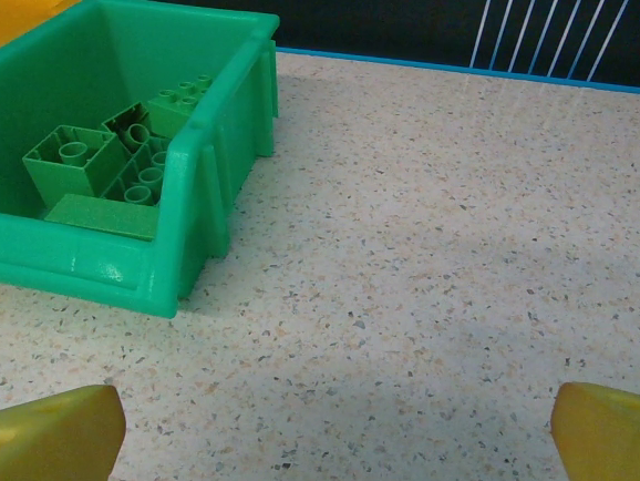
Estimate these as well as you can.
How far from the camera would you say the surface at (225,111) is, in centimetres? 19.1 cm
Please give distance of the surface at (529,366) from the surface at (101,479). Report lengths in centimetres. 17.1 cm
what depth is the surface at (231,349) at
Report lengths in centimetres. 19.3 cm
Which is further off, the surface at (101,479) or the surface at (529,366)? The surface at (529,366)
Identify whichever of the surface at (446,376) and the surface at (519,77) lies farther from the camera. The surface at (519,77)
please estimate depth for the surface at (208,143)
Report lengths in centimetres. 17.6 cm
Report the point-to-point distance between the surface at (208,143) and the surface at (446,376). Report lengths in centimetres. 14.0 cm
